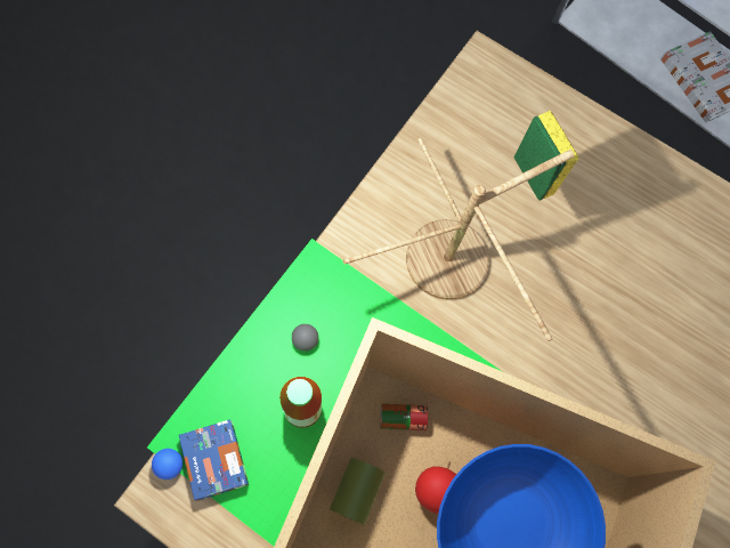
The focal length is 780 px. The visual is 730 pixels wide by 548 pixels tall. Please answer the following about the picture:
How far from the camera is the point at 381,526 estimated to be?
1022 mm

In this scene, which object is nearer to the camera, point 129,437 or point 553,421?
point 553,421

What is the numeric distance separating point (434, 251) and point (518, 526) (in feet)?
1.33

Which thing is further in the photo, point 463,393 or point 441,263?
point 441,263

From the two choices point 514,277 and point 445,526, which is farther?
point 514,277

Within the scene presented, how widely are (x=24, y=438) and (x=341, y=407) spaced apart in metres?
1.09

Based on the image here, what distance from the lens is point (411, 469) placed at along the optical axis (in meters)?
1.05

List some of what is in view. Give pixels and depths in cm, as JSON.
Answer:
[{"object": "box", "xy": [213, 460], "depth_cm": 101.2}, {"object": "ball", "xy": [305, 337], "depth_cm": 105.7}, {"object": "bottle", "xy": [301, 402], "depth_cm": 92.5}]

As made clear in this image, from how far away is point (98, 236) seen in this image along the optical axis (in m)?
1.80

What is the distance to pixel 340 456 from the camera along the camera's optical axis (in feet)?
3.43

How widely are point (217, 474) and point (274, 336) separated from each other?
20.2 cm

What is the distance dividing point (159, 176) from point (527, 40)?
98.7cm

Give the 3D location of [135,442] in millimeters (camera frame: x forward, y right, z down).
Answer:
(1663, -491, 359)

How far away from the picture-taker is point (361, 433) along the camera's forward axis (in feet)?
3.47

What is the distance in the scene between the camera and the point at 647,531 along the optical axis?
92.5 centimetres

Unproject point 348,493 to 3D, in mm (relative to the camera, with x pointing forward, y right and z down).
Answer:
(987, -21, 276)

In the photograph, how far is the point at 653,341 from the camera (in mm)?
1120

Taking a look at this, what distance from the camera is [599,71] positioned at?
6.549 feet
